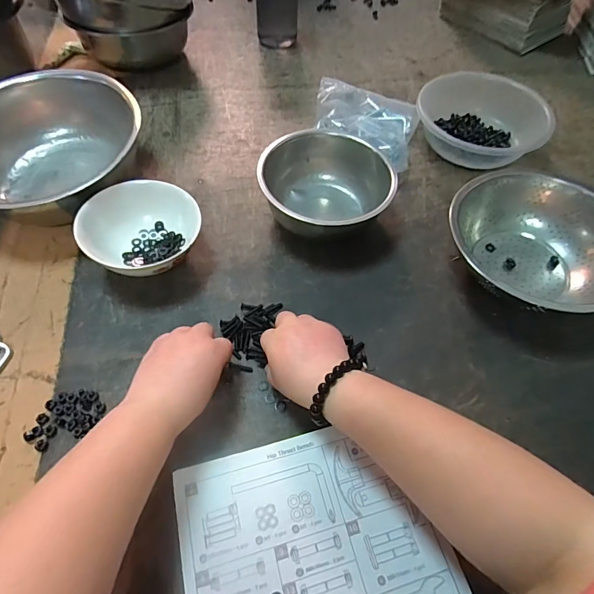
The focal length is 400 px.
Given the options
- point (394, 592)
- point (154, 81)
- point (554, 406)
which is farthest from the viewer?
point (154, 81)

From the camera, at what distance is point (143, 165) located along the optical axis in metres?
0.587

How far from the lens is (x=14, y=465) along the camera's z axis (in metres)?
0.363

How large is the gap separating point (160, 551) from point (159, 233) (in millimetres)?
343

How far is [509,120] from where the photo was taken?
24.58 inches

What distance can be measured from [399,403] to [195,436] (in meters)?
0.198

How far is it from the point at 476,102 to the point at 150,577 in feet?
2.460

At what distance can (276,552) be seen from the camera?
1.035ft

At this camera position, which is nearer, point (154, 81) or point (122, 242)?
point (122, 242)

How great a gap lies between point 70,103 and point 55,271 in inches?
9.30

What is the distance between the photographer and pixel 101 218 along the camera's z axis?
459 millimetres

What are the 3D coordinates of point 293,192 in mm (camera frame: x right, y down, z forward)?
(-5, -151, 570)

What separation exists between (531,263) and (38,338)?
597mm

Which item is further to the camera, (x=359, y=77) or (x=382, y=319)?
(x=359, y=77)

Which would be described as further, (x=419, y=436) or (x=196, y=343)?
(x=196, y=343)

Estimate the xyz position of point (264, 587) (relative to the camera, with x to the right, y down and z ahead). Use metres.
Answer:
(-0.025, 0.223, 0.303)

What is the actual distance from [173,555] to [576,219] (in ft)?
1.881

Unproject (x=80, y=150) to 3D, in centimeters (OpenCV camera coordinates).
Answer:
(-32.9, -22.3, 60.0)

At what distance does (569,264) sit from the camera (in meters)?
0.503

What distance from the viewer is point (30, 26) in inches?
32.06

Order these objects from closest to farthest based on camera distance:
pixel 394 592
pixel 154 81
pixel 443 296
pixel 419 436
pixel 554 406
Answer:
pixel 419 436
pixel 394 592
pixel 554 406
pixel 443 296
pixel 154 81

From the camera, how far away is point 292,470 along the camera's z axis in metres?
0.350

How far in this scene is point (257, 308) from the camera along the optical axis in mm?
457
